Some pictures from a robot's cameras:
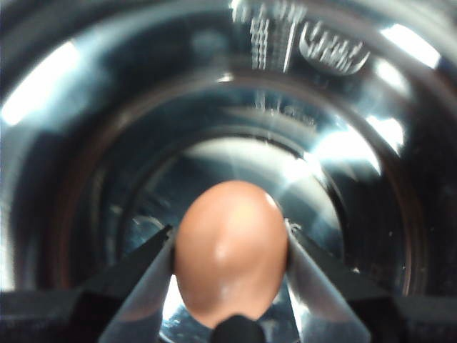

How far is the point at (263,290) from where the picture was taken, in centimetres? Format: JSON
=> {"answer_cm": 10.7}
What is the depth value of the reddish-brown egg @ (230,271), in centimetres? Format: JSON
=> {"answer_cm": 10.2}
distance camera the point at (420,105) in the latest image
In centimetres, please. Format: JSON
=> {"answer_cm": 12.8}
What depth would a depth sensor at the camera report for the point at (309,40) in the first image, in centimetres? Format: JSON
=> {"answer_cm": 13.8}
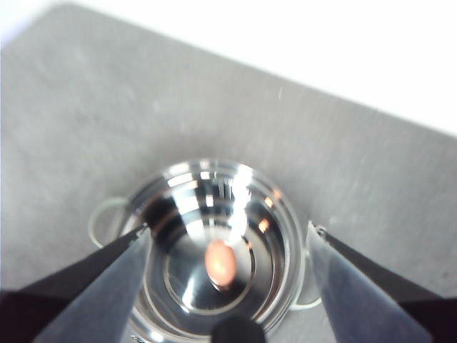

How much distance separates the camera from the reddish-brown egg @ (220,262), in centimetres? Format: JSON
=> {"answer_cm": 43.7}
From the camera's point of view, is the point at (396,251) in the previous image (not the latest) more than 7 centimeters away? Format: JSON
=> {"answer": true}
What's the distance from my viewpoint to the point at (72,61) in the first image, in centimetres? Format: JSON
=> {"answer_cm": 13.3}
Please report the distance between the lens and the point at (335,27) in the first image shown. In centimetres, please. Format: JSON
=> {"answer_cm": 12.8}
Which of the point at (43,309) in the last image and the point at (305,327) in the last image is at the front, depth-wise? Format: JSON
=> {"answer": "point at (43,309) in the last image"}
